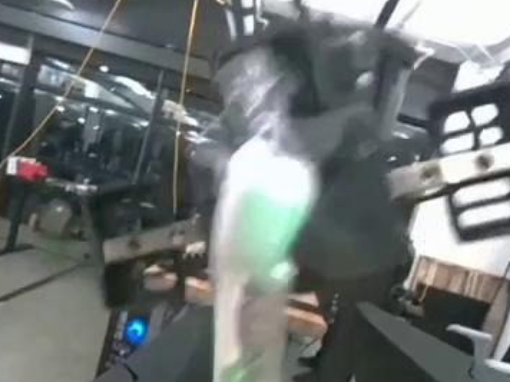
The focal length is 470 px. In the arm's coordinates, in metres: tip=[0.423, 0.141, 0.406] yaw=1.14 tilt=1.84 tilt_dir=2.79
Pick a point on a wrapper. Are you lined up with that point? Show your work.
Wrapper: at (249, 266)
Where the gripper would land if it went straight down: (287, 322)
Error right in the picture ~ -0.012 m
Error up in the picture ~ -0.005 m (as if seen from straight overhead; perspective puts the point's pixel above the landing spot)
Picture right, in the arm's axes = (cos(yaw), sin(yaw)) = (cos(1.14), sin(1.14)) = (0.418, 0.909)
Picture up, in the arm's axes = (-sin(yaw), cos(yaw)) = (-0.909, 0.418)
Move = error right * picture right + error up * picture up = -0.012 * (0.418, 0.909) + (-0.005) * (-0.909, 0.418) = (0.000, -0.013) m
Target = tip + move = (0.423, 0.141) + (0.000, -0.013) = (0.423, 0.128) m
Length of the move = sqrt(0.000**2 + (-0.013)**2) = 0.013 m
Lined up (within 0.02 m)? 0.013 < 0.02, so yes
